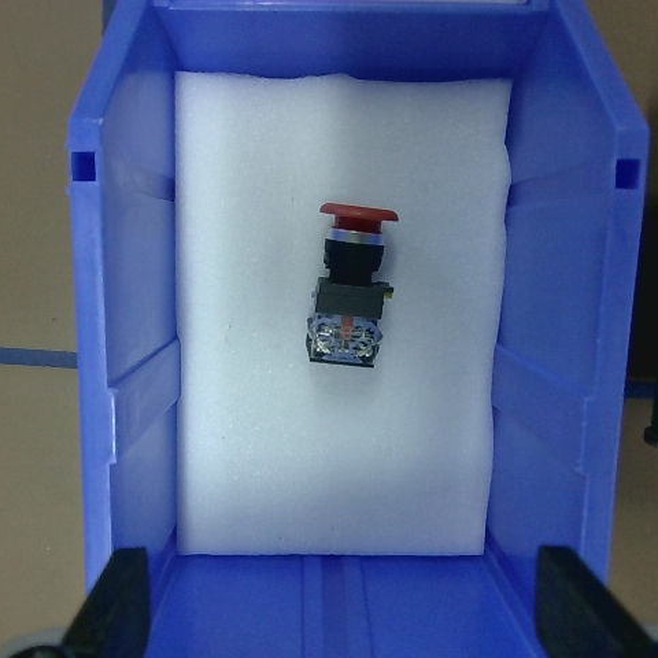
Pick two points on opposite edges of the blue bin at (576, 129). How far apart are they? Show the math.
Physical size ≈ 19.8 cm
Edges: (78, 329), (627, 329)
Apparent size = 627 - 78 = 549 px
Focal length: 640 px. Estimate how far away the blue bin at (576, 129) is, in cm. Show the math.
Depth = focal length * physical size / apparent size = 640 * 19.8 / 549 = 23.1 cm
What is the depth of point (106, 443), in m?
0.240
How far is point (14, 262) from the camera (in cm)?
36.1
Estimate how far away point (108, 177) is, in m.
0.233
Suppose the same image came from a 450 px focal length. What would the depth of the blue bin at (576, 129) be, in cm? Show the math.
Depth = focal length * physical size / apparent size = 450 * 19.8 / 549 = 16.2 cm
